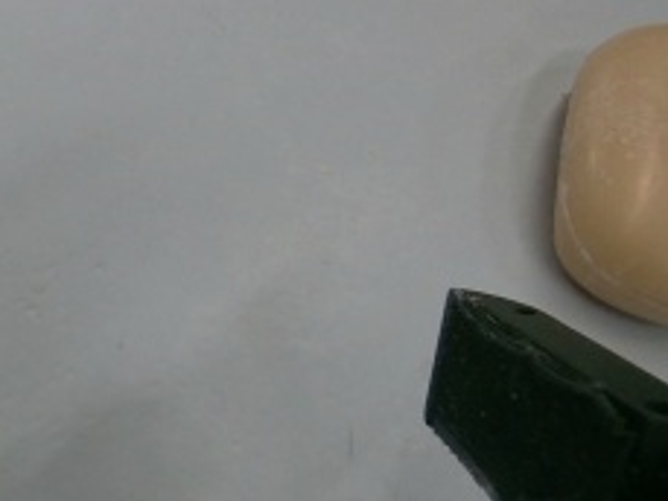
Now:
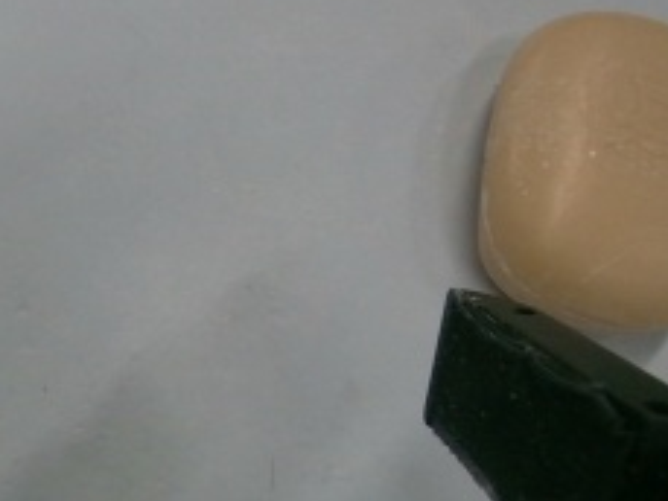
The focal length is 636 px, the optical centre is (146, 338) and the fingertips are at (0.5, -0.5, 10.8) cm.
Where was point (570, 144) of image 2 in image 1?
[654, 137]
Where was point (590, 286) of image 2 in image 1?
out of view
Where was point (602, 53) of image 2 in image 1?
out of view
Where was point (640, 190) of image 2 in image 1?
out of view
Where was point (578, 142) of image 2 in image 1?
[662, 136]
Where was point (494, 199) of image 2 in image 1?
[574, 189]
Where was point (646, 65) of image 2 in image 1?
out of view
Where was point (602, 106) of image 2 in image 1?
out of view
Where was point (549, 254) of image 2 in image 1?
[634, 242]
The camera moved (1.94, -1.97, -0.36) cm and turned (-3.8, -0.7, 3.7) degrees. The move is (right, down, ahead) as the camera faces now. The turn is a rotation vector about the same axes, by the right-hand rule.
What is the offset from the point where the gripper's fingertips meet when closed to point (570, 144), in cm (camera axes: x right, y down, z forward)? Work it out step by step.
Match in image 1: (654, 137)
Lens distortion: small
Corrected for the turn = (654, 137) rotated by (3.8, 0.7, -3.7) degrees = (664, 53)
Parallax in x = 664 − 570 = 94 px
Pixels from centre = 664 − 146 = 518 px
Depth = (focal length × move right − pixels from centre × move ahead) ÷ parallax = (636 × 1.94 − 518 × (-0.36)) ÷ 94 = (1233.84 − (-186.48)) ÷ 94 = 1420.32 ÷ 94 = 15.1 cm
Right of the camera ≈ 10.2 cm
Down from the camera ≈ -4.7 cm
From the fingertips = (right, down, depth) − fingertips = (10.2, -4.7, 15.1) − (0.5, -0.5, 10.8) = (9.7, -4.2, 4.3) cm
Between the fingers? no
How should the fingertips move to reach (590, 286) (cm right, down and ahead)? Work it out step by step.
Match in image 1: out of view, so can't triangulate
Estimated depth ≈ 14.2 cm
Right of the camera = (x − centre x) × depth ÷ focal length = (590 − 146) × 14.2 ÷ 636 = 9.9 cm
Down from the camera = (y − centre y) × depth ÷ focal length = (286 − 338) × 14.2 ÷ 636 = -1.2 cm
From the fingertips = (right, down, depth) − fingertips = (9.9, -1.2, 14.2) − (0.5, -0.5, 10.8) = (9.4, -0.7, 3.4) cm
Between the fingers? no
